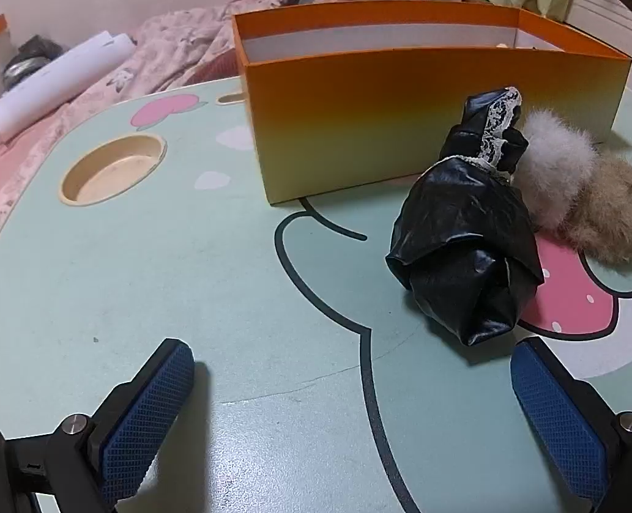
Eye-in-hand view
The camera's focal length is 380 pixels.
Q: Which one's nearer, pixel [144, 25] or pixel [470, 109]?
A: pixel [470, 109]
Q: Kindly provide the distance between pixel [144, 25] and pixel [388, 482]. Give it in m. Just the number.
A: 1.321
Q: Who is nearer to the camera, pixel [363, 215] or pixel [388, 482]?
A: pixel [388, 482]
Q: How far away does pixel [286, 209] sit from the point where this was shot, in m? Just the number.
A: 0.170
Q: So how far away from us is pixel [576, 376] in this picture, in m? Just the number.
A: 0.101
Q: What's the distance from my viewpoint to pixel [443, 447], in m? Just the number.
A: 0.094
